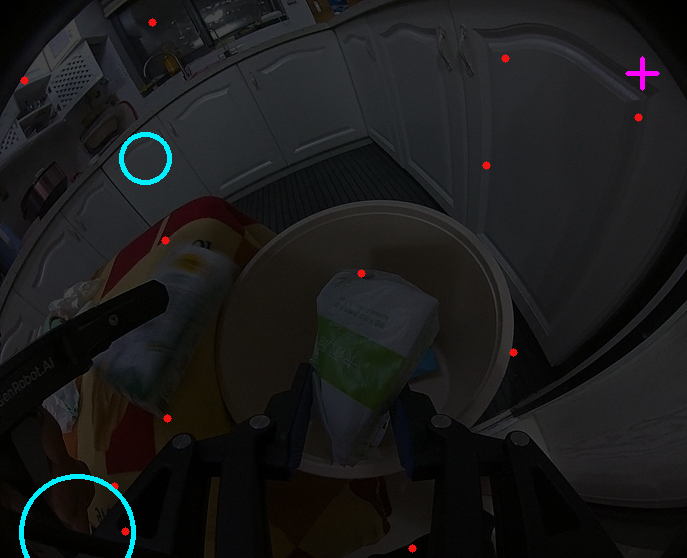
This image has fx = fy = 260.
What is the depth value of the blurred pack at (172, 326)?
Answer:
about 126 mm
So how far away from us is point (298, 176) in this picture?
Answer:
about 1265 mm
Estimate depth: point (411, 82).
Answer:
about 516 mm
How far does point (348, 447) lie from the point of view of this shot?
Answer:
about 86 mm
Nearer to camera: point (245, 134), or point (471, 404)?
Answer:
point (471, 404)
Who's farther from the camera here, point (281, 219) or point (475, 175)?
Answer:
point (281, 219)
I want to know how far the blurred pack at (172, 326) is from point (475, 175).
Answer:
about 628 mm
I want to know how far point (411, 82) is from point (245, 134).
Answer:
about 895 mm
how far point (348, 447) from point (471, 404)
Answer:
about 101 mm
